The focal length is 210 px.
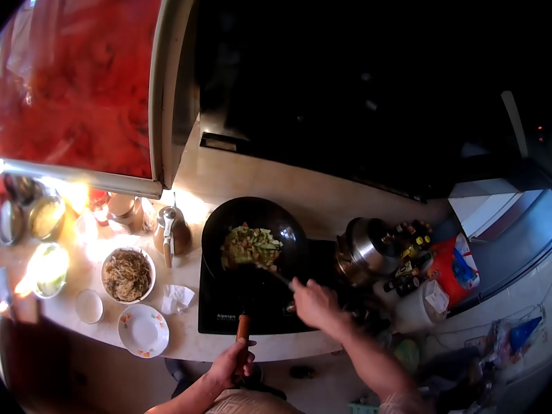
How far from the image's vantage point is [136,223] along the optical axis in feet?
2.021

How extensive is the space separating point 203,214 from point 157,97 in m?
0.677

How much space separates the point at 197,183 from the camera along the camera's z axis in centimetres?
70.4

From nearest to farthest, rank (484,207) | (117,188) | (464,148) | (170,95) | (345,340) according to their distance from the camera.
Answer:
(170,95) → (117,188) → (345,340) → (484,207) → (464,148)

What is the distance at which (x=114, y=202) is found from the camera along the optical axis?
547 mm

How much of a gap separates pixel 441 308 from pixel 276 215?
2.389ft

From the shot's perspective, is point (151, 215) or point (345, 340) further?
point (151, 215)

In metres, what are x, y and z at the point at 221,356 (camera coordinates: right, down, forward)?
(-0.117, 0.321, 0.362)

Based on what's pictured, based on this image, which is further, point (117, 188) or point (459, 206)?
point (459, 206)

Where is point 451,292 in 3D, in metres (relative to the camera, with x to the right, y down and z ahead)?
(0.729, 0.354, 0.598)

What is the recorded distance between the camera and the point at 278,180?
71.6 cm

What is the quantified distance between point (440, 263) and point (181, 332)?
1000 mm

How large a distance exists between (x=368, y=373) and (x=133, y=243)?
0.806m

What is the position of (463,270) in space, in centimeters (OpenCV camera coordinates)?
(79.9, 27.1, 60.3)

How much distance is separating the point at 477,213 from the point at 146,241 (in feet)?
3.739

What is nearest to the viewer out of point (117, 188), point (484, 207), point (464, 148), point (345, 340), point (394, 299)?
point (117, 188)

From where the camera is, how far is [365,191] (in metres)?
0.873

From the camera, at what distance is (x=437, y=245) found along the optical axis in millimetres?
764

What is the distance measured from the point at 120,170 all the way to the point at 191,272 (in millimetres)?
531

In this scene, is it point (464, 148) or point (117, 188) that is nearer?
point (117, 188)

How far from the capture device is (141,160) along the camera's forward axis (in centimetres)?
18.6

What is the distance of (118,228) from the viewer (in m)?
0.579

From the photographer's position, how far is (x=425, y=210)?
87.7cm
